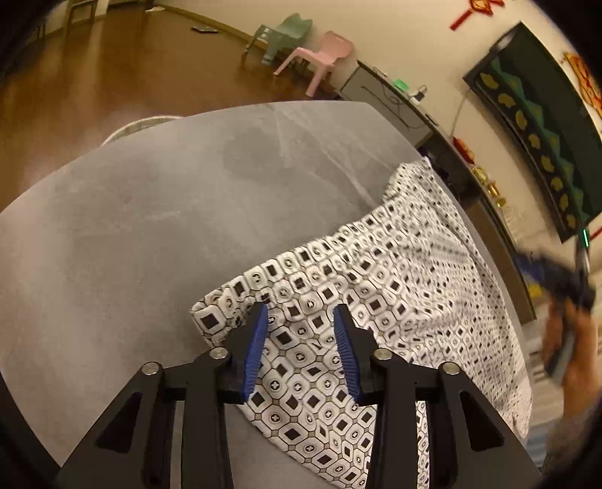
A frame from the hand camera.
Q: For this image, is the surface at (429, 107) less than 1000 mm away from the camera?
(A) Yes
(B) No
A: B
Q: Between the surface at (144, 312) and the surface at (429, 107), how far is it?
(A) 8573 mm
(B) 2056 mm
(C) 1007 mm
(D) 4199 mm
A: B
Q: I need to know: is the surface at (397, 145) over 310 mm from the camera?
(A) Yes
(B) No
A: A
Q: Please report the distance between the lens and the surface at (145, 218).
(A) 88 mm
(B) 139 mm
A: B
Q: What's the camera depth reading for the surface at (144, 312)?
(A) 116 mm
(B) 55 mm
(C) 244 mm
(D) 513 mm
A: A
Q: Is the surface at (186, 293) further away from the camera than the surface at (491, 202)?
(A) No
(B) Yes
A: A
